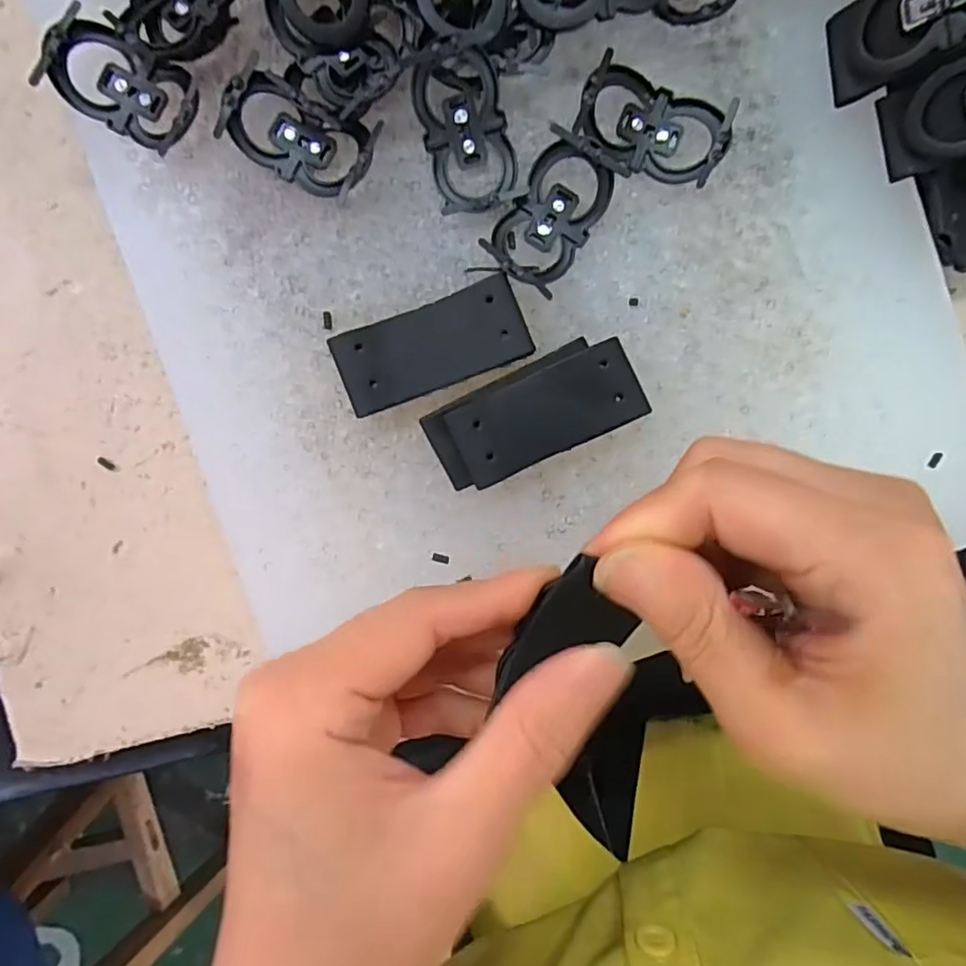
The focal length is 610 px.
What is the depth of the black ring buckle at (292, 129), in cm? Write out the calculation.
Edges: (222, 92), (367, 170)
Real size: about 5.2 cm
Size in the image = sqrt((367 - 222)^2 + (170 - 92)^2) = 165 px
Distance from the camera = focal length * real size / size in the image = 610 * 5.2 / 165 = 19.2 cm
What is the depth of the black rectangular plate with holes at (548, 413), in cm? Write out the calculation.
Edges: (458, 454), (634, 374)
Real size: about 6.1 cm
Size in the image = sqrt((634 - 458)^2 + (454 - 374)^2) = 193 px
Distance from the camera = focal length * real size / size in the image = 610 * 6.1 / 193 = 19.3 cm
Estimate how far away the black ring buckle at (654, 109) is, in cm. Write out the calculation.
Edges: (581, 94), (726, 152)
Real size: about 5.0 cm
Size in the image = sqrt((726 - 581)^2 + (152 - 94)^2) = 156 px
Distance from the camera = focal length * real size / size in the image = 610 * 5.0 / 156 = 19.6 cm
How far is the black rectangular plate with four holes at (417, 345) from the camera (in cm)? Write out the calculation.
Edges: (341, 380), (521, 312)
Real size: about 6.1 cm
Size in the image = sqrt((521 - 341)^2 + (380 - 312)^2) = 192 px
Distance from the camera = focal length * real size / size in the image = 610 * 6.1 / 192 = 19.4 cm
